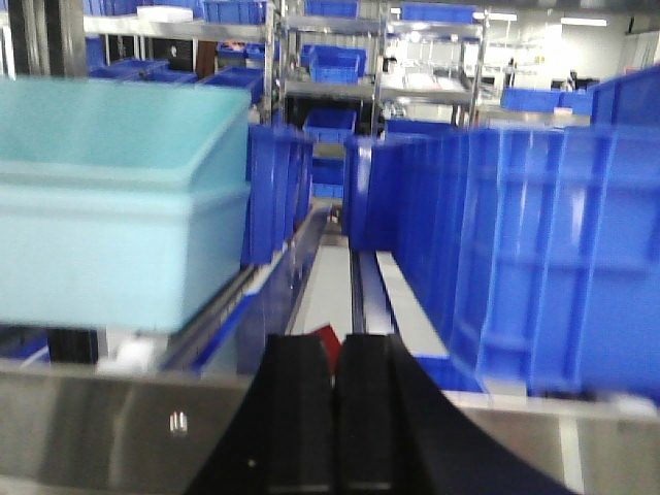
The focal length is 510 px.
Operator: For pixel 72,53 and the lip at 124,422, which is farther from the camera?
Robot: Probably pixel 72,53.
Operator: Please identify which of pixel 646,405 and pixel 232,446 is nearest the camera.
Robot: Pixel 232,446 is closest.
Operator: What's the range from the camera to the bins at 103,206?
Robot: Close to 35.1 centimetres.
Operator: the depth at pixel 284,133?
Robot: It's 58.2 centimetres away.
